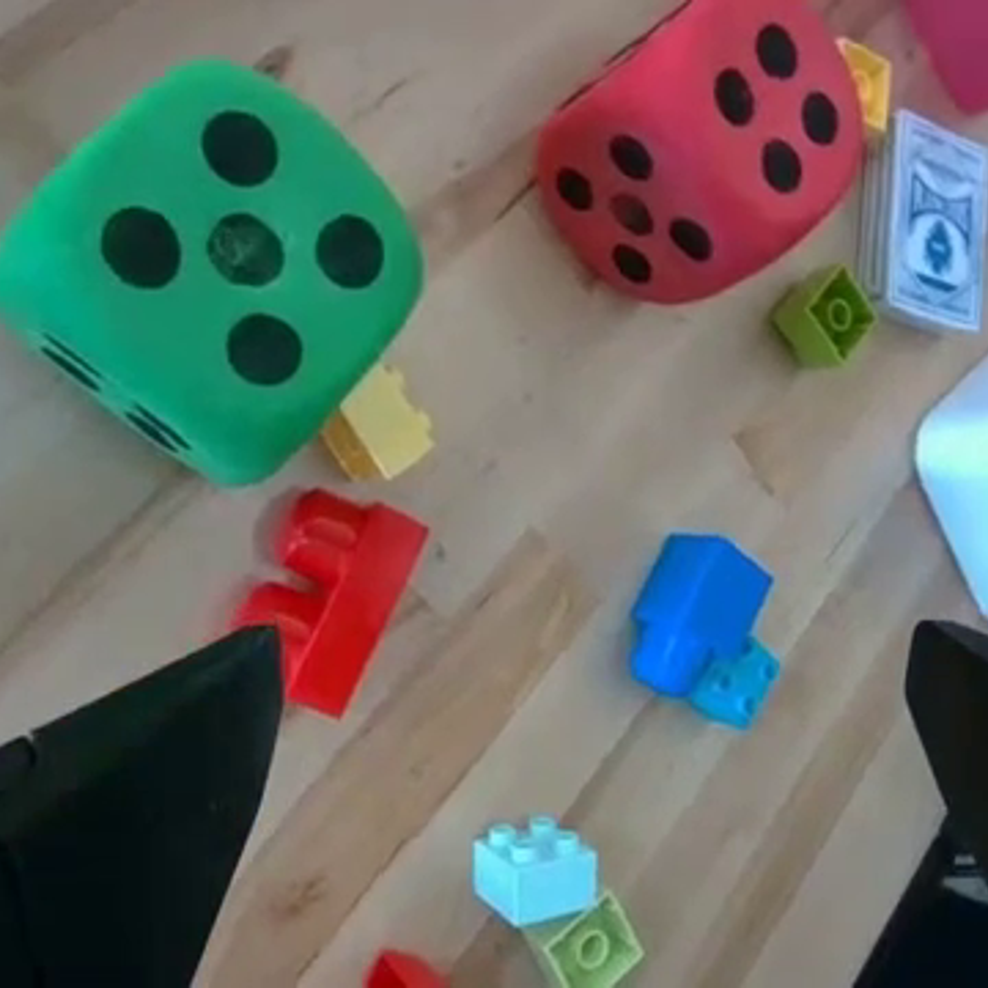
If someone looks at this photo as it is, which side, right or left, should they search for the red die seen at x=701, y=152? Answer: right
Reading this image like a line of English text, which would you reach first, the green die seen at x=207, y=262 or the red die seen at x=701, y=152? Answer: the green die
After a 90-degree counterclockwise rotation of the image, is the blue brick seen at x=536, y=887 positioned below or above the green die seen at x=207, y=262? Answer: above
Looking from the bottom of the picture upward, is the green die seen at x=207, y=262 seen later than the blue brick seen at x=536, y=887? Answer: yes
